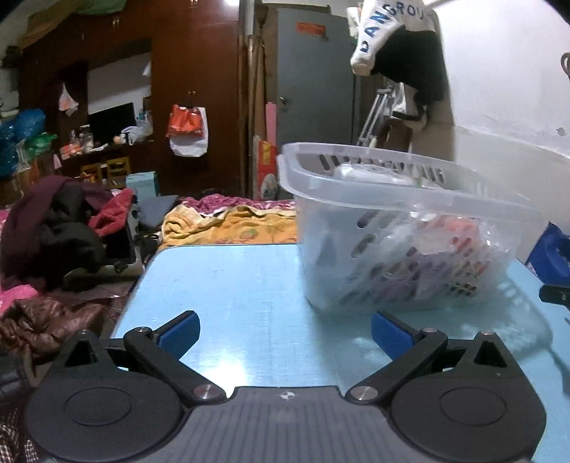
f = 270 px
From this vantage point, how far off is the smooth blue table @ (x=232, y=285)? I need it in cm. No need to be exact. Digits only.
28
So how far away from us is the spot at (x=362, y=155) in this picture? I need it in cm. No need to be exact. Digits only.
32
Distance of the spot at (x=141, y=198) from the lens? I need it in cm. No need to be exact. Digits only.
210
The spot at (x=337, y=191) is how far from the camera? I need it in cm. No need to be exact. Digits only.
16
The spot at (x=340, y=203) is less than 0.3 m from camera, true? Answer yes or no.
yes
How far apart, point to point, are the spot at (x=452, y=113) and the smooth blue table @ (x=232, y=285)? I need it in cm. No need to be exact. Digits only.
127
